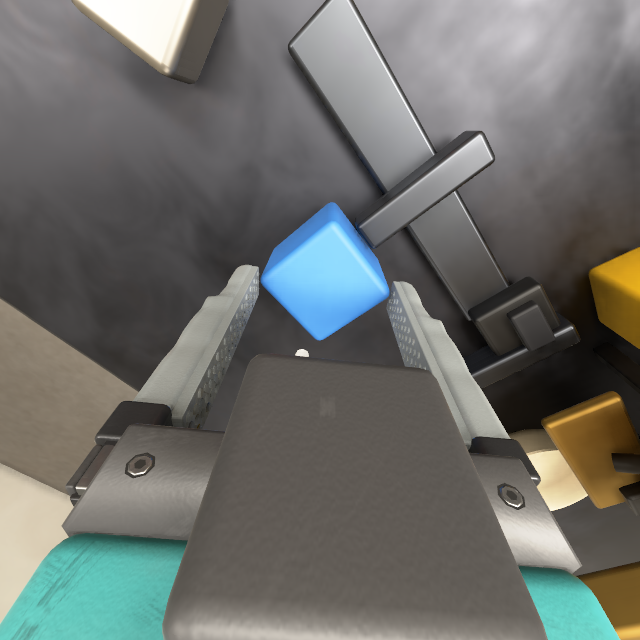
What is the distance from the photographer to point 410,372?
0.05 meters

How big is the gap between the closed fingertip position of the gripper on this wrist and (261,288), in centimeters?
7.4

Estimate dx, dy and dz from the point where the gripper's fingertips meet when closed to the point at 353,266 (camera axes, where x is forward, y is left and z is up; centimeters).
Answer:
(-1.7, -1.4, 0.9)

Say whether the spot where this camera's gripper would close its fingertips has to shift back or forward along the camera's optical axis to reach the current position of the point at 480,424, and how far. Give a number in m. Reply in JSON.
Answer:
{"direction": "back", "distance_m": 0.084}

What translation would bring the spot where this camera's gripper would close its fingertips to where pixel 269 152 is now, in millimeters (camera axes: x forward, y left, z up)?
(13, 32, 80)

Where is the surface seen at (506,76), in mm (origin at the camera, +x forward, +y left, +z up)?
(160, -96, 125)

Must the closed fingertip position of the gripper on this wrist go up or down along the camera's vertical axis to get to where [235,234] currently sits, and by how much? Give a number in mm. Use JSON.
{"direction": "up", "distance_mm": 39}

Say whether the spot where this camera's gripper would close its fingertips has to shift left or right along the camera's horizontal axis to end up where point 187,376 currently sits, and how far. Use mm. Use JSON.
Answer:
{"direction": "left", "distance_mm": 40}

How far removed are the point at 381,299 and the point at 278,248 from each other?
68 mm

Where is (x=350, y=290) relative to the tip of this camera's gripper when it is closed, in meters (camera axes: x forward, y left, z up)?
(-0.010, -0.013, -0.002)

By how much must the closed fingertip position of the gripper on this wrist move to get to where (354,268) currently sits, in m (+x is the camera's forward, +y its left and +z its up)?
(-0.017, -0.014, 0.008)

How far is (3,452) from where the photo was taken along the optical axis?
1.62 m

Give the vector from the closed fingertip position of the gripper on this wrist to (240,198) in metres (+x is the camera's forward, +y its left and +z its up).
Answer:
(0.026, 0.052, 0.059)

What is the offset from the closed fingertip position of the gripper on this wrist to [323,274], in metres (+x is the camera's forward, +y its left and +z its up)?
(-0.015, 0.001, 0.005)

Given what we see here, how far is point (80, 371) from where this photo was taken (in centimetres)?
131.5

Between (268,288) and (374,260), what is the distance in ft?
0.21

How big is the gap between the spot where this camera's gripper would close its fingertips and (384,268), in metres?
0.07

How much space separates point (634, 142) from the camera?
0.17 m

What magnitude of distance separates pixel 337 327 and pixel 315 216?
0.06 m

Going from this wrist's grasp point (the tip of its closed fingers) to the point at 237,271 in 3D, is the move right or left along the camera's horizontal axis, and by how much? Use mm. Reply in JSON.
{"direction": "left", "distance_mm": 43}
